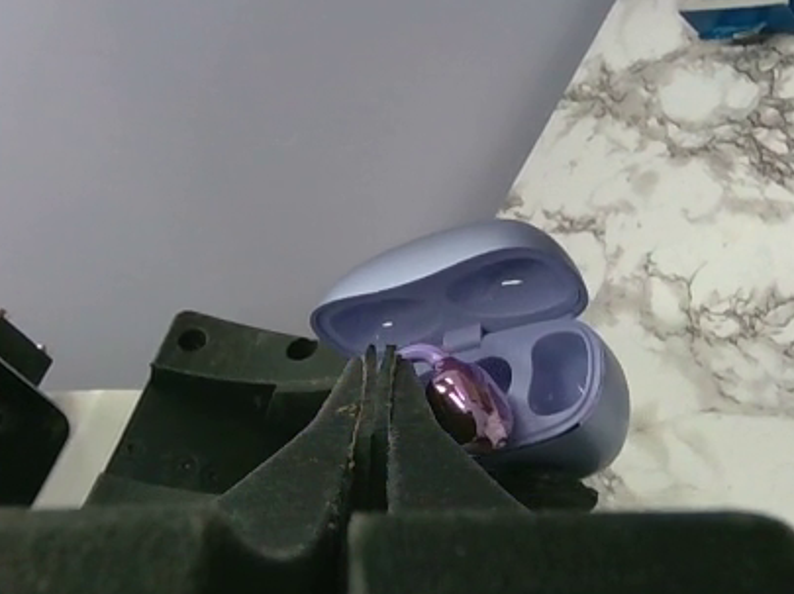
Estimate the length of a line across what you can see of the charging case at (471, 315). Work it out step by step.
True size ≈ 6.0 cm
Endpoints: (387, 251), (624, 432)
Size in pixels = √((624 - 387)² + (432 - 251)²) = 298 px
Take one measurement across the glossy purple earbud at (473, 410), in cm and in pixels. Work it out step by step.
True size ≈ 2.2 cm
Endpoints: (437, 348), (495, 448)
Size in pixels = √((495 - 437)² + (448 - 348)²) = 116 px
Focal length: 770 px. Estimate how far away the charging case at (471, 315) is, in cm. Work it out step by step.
Depth = focal length × true size / size in pixels = 770 × 6.0 / 298 = 15.5 cm
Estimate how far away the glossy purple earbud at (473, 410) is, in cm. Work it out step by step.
Depth = focal length × true size / size in pixels = 770 × 2.2 / 116 = 14.6 cm
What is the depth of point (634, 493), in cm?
46.2
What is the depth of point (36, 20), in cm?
63.3
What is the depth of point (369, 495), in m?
0.09
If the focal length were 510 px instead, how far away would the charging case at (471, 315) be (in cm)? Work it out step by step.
Depth = focal length × true size / size in pixels = 510 × 6.0 / 298 = 10.3 cm
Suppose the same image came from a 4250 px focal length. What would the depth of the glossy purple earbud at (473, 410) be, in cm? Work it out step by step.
Depth = focal length × true size / size in pixels = 4250 × 2.2 / 116 = 80.6 cm
